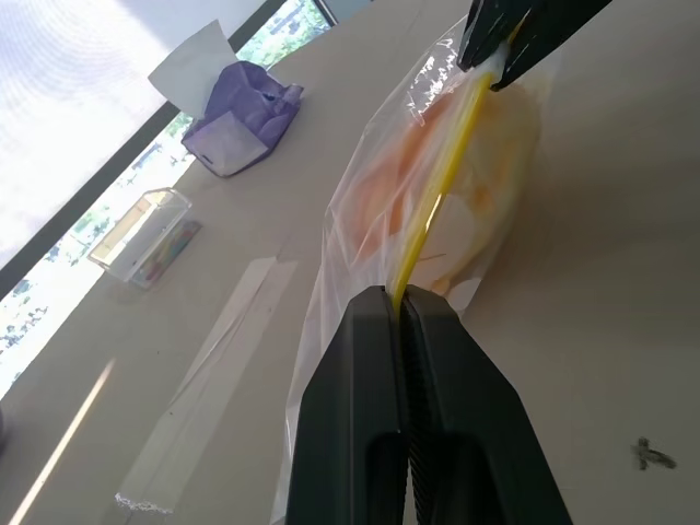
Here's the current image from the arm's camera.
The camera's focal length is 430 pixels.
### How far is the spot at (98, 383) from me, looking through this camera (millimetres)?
359 millimetres

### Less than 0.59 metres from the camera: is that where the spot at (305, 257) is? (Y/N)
Y

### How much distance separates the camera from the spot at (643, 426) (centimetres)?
10.6 centimetres

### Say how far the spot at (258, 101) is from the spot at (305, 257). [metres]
0.260 metres

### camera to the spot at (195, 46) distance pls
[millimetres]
461 millimetres

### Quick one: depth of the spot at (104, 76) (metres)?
0.752 metres

